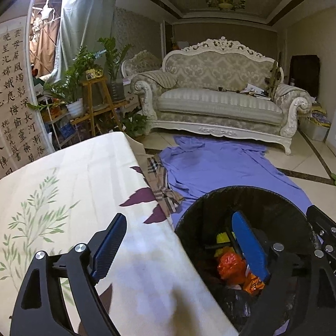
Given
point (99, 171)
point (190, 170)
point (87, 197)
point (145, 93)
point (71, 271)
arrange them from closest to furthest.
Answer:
point (71, 271) → point (87, 197) → point (99, 171) → point (190, 170) → point (145, 93)

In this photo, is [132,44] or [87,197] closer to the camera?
[87,197]

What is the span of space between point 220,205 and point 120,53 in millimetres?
1636

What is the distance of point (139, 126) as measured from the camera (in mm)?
1472

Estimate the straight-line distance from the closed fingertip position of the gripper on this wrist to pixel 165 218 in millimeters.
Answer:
54

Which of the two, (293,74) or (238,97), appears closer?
(238,97)

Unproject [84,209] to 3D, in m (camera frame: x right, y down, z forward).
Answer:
(-0.117, 0.057, 0.194)

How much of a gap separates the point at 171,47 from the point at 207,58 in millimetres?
3496

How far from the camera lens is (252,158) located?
50.42 inches

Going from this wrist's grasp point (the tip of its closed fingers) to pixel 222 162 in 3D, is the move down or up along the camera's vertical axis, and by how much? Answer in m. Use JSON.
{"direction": "up", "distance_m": 0.083}

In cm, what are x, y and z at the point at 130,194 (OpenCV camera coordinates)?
(-5.1, 3.6, 21.1)

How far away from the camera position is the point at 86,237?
15.9 centimetres

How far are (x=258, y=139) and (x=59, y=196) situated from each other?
5.290 feet

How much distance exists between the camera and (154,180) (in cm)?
117.0

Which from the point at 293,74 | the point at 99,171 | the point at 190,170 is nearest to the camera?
the point at 99,171

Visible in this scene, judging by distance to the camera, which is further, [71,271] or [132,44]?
[132,44]

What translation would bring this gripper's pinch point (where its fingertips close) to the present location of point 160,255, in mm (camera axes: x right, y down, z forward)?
(-18, 47, 12)

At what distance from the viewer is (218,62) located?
5.305ft

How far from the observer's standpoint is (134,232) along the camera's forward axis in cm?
16.4

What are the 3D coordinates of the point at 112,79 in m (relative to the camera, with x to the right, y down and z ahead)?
(-0.508, -0.787, 1.199)

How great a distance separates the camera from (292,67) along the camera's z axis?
223.1cm

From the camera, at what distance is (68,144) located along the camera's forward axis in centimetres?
134.8

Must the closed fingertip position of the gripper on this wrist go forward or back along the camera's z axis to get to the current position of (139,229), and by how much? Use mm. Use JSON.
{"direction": "forward", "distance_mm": 37}

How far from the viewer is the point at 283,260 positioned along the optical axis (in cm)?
5.2

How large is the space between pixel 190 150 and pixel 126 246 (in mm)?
1330

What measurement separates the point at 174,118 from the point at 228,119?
0.549 m

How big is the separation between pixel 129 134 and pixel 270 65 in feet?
6.352
